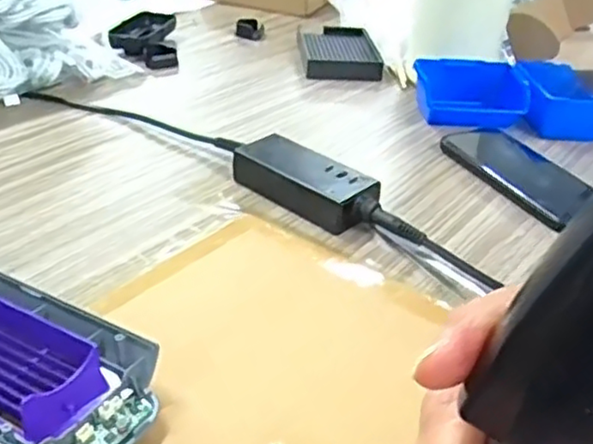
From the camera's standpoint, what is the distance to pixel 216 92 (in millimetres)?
765

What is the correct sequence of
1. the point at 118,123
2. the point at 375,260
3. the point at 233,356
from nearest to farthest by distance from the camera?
the point at 233,356 → the point at 375,260 → the point at 118,123

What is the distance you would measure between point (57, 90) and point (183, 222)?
29.7cm

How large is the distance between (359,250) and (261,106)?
0.301 m

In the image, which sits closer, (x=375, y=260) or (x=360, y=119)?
(x=375, y=260)

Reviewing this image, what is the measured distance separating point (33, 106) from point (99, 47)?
16.5cm

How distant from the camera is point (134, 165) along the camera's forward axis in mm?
591

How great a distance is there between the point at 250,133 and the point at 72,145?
177 millimetres

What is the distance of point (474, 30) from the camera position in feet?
2.473

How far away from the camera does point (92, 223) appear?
1.639ft

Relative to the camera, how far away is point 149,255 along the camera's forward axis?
0.469 meters

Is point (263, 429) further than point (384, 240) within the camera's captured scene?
No

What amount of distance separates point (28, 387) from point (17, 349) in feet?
0.104

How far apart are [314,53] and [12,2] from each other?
0.361 m

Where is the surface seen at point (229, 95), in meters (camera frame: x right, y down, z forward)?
(-0.076, -0.143, 0.759)

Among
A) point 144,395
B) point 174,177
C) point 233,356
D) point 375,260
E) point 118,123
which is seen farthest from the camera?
point 118,123

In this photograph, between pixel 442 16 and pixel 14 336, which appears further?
pixel 442 16

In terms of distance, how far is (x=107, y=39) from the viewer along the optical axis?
0.832 metres

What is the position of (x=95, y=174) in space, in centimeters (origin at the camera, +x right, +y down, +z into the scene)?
(-16.9, -4.0, 56.9)

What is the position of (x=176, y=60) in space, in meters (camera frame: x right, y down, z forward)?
(-0.143, -0.193, 0.802)

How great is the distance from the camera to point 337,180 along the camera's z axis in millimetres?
520

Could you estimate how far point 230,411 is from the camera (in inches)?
14.00

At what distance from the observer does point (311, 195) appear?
1.660 ft
